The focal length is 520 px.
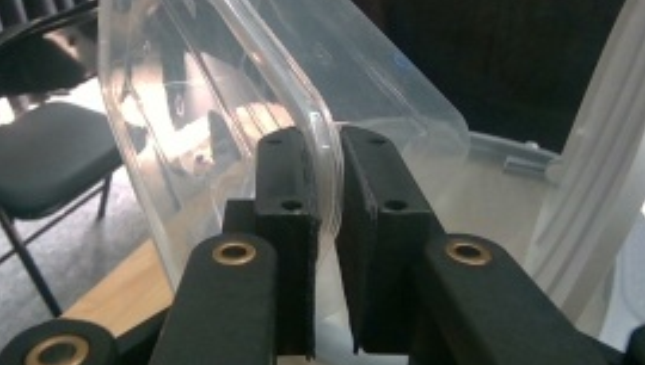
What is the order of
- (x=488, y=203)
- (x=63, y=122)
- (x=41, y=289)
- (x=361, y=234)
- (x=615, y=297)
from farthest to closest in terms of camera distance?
(x=63, y=122), (x=41, y=289), (x=488, y=203), (x=615, y=297), (x=361, y=234)

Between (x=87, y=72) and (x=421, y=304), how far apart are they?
1.048 m

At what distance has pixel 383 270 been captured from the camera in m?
0.084

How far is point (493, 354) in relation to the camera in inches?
2.31

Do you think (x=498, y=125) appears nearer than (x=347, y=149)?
No

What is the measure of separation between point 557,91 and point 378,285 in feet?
4.558

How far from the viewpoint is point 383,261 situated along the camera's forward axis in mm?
83

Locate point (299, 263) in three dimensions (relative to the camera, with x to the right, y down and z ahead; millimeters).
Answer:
(-4, 13, 83)

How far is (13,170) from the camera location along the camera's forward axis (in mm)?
1036

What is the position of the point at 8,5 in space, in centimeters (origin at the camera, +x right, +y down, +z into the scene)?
(-125.3, -70.5, 191.9)

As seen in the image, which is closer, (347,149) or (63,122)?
(347,149)

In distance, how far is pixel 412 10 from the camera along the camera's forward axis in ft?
4.520

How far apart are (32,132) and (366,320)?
1289mm

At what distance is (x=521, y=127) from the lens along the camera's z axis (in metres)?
1.414

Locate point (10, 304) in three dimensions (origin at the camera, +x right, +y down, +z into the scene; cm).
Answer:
(-82.2, 32.3, 130.7)

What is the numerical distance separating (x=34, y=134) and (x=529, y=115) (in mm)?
1229

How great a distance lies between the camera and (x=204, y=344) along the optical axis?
0.187 ft

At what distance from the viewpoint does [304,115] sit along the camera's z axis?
0.350 ft

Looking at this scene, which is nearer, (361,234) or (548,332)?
(548,332)

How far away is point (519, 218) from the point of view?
32.1 centimetres

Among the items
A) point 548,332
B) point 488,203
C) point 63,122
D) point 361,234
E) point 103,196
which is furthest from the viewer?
point 103,196
